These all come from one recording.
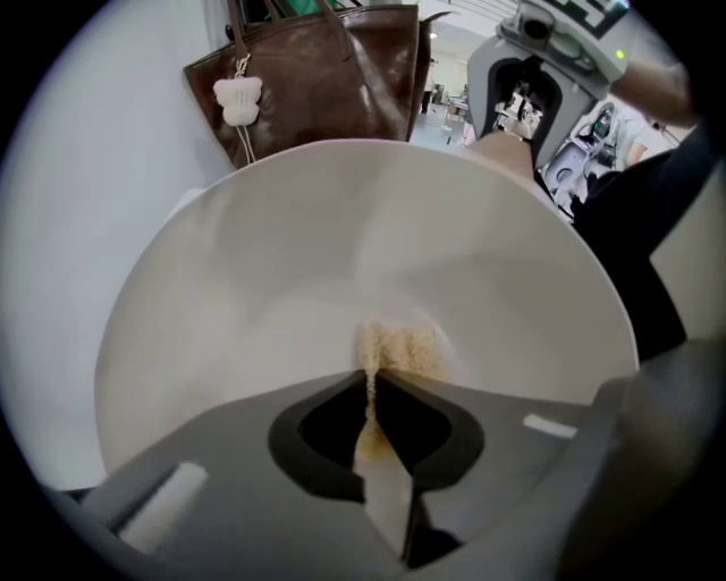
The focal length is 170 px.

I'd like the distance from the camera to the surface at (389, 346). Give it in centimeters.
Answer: 12.3
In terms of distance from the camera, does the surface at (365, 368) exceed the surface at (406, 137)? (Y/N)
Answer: N
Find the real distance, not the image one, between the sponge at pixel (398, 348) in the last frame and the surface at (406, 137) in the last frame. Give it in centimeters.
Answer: 33.8
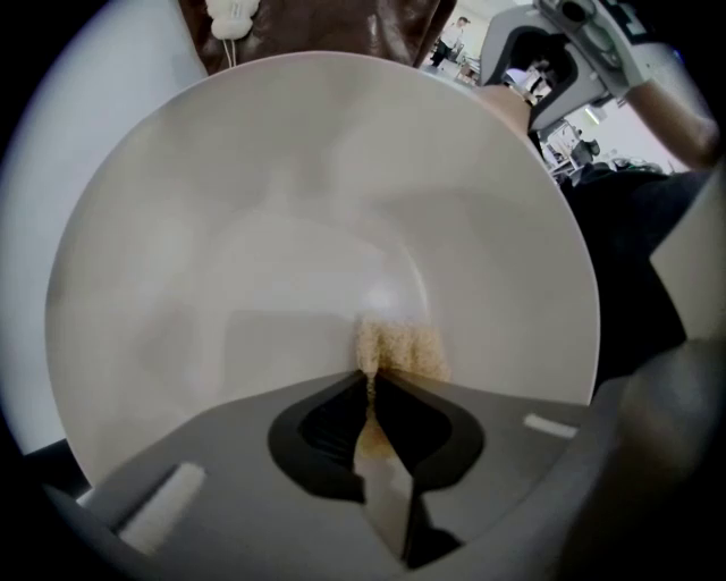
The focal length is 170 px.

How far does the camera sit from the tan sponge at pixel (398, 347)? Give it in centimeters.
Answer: 12.0
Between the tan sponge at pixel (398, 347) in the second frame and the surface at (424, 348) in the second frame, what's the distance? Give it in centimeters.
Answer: 2.1
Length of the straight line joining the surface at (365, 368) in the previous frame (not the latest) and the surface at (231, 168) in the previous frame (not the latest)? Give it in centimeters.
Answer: 40.7
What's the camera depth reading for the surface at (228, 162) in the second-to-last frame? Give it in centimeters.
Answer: 23.1
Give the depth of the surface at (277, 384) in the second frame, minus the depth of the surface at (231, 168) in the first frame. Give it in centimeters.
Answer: -12.0
